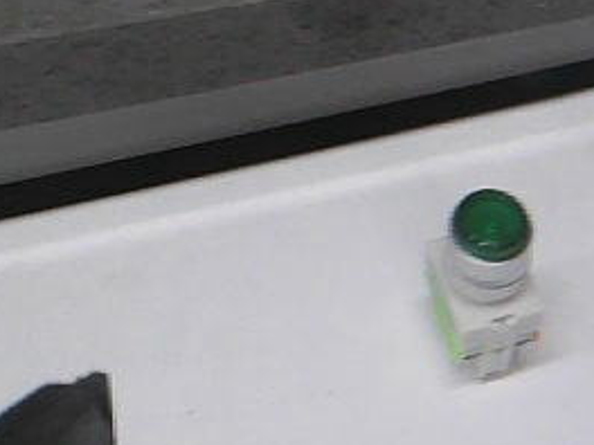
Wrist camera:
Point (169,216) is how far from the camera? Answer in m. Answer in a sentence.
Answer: The distance from the camera to point (169,216) is 0.430 metres.
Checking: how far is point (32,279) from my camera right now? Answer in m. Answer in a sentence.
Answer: From the lens, point (32,279) is about 0.417 metres away.
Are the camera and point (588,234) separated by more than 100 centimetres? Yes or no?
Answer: no
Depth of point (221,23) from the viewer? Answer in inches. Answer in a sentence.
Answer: The camera sees point (221,23) at a depth of 14.3 inches.
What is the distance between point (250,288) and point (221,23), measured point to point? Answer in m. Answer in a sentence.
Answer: The distance separating point (250,288) and point (221,23) is roughly 0.102 metres.
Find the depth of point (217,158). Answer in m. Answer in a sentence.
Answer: The camera is separated from point (217,158) by 0.444 metres.
